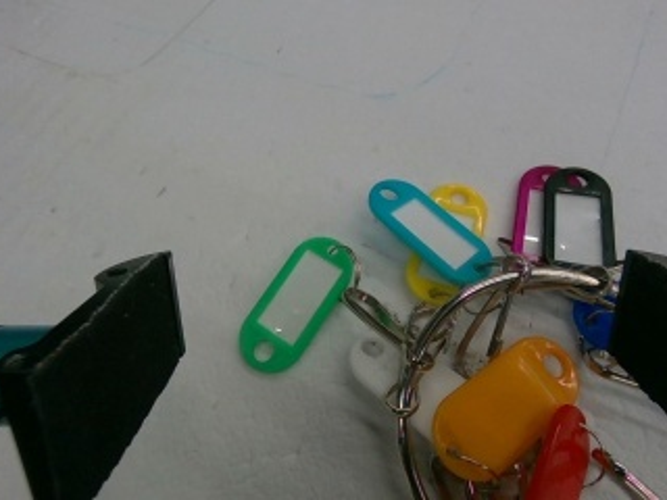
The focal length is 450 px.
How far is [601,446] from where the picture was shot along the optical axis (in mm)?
118

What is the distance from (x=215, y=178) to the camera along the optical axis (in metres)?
0.182

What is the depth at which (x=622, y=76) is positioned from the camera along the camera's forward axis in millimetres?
185

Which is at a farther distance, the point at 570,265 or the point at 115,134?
the point at 115,134

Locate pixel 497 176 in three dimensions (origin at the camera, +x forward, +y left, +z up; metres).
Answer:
(0.168, -0.061, 0.028)

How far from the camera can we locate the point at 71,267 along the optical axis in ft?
0.556

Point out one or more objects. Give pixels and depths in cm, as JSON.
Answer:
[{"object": "key tags", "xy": [447, 313], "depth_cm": 13.0}]

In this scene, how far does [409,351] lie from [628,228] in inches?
3.62

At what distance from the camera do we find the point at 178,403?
0.464 ft

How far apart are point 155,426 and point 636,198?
0.179m

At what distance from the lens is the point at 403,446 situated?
12.5cm

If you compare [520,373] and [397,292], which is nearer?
[520,373]

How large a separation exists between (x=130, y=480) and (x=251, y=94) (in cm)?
15.4

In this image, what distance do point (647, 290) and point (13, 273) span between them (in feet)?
0.652

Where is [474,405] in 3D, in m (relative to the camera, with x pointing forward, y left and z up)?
(0.116, -0.036, -0.040)

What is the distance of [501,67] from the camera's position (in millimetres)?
194

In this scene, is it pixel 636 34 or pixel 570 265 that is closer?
pixel 570 265

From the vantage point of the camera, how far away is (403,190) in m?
0.158
